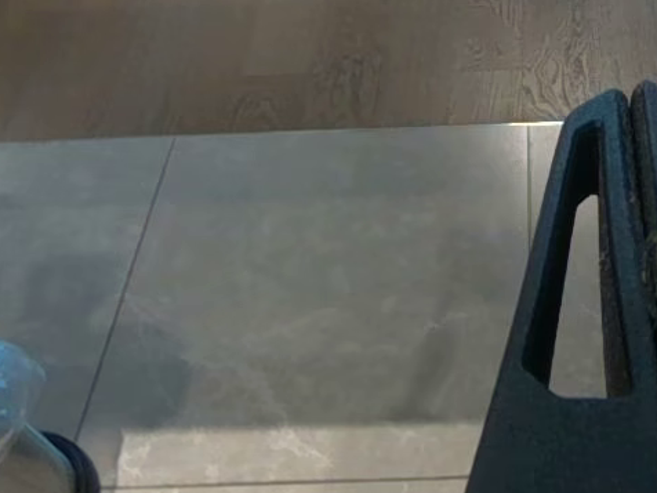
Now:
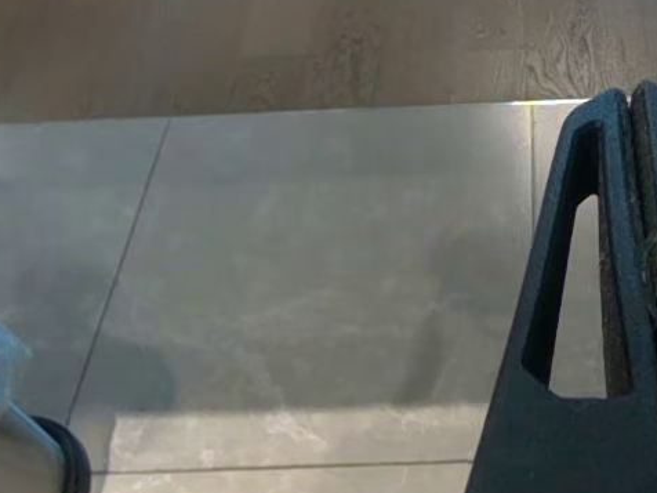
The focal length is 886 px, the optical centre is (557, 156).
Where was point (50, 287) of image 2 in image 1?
[58, 305]
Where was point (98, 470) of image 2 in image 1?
[107, 485]
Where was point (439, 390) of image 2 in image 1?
[438, 407]
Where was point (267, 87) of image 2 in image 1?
[269, 107]
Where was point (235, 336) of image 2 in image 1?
[239, 354]
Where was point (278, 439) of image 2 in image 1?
[281, 455]
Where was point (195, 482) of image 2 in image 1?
out of view
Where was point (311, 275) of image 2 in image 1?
[313, 294]
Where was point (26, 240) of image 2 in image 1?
[35, 258]
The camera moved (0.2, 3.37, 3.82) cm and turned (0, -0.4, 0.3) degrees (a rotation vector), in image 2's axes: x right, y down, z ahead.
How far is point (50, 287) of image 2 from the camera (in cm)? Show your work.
In image 1: (58, 305)
Lens distortion: small
Without the rotation = (58, 305) rotated by (0, 0.4, -0.3) degrees = (67, 307)
Parallax in y = 307 - 287 = 20 px
Pixels from centre = 307 - 156 = 151 px
Depth = (focal length × move down - pixels from centre × move ahead) / parallax = (886 × 3.37 - 151 × 3.82) / 20 = (2985.82 - 576.82) / 20 = 2409 / 20 = 120.5 cm
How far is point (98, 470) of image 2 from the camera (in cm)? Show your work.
In image 1: (107, 485)
Lens distortion: small
Without the rotation = (107, 485) rotated by (0, 0.4, -0.3) degrees = (116, 486)
Parallax in x = 116 - 98 = 18 px
Pixels from centre = 116 - 557 = -441 px
Depth = (focal length × move right - pixels from centre × move ahead) / parallax = (886 × 0.2 - (-441) × 3.82) / 18 = (177.2 - (-1684.62)) / 18 = 1861.82 / 18 = 103.4 cm
